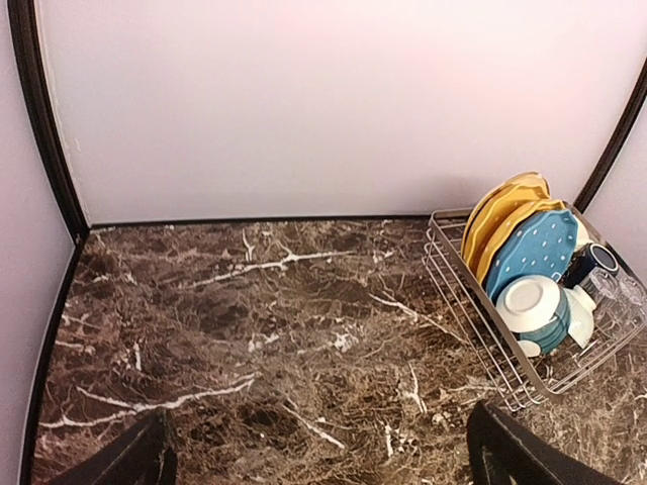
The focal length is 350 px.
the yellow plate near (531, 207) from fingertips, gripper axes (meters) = 0.28 right, 0.03 down, 0.32 forward
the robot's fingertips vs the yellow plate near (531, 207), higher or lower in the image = lower
